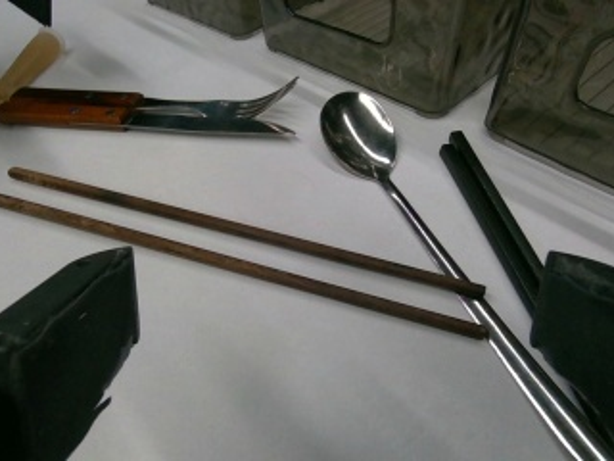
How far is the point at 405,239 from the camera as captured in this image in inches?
6.95

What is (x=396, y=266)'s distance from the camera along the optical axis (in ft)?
0.544

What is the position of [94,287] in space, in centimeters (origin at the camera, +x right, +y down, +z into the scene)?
(-3.5, 0.9, 6.7)

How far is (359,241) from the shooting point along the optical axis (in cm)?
17.8

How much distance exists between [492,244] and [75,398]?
0.155 m

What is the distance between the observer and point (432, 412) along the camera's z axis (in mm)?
132

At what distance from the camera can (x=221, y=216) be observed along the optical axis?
0.196 m

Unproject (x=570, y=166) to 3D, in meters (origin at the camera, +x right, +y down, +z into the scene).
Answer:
(0.118, -0.029, 0.191)

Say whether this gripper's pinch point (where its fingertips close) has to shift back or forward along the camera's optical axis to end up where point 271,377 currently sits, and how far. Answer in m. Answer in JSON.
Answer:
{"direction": "forward", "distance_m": 0.031}

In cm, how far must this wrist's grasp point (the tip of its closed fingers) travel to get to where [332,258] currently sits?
6.1

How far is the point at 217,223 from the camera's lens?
0.622 ft

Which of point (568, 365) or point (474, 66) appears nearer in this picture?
point (568, 365)

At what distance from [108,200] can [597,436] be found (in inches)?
8.57

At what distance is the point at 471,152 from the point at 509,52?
45mm

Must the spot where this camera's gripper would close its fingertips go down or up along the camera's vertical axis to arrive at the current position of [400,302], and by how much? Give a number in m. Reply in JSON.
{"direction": "down", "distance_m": 0.020}

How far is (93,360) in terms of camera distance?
6.8cm

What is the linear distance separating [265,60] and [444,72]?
0.431ft

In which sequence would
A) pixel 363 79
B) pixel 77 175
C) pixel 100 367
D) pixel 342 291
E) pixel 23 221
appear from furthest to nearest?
pixel 363 79
pixel 77 175
pixel 23 221
pixel 342 291
pixel 100 367

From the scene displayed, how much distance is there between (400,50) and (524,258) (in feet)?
0.404

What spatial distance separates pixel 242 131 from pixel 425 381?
0.156 meters

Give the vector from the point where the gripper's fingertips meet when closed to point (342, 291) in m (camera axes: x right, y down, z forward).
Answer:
(0.009, 0.017, 0.048)

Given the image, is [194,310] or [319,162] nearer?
[194,310]

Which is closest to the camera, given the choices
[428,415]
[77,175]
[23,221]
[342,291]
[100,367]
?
[100,367]

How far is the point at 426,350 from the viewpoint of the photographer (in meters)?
0.145

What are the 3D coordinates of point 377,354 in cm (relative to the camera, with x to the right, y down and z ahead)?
(2.4, 4.3, 14.5)

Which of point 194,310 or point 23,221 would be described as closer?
point 194,310

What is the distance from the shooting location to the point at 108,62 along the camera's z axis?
31.6cm
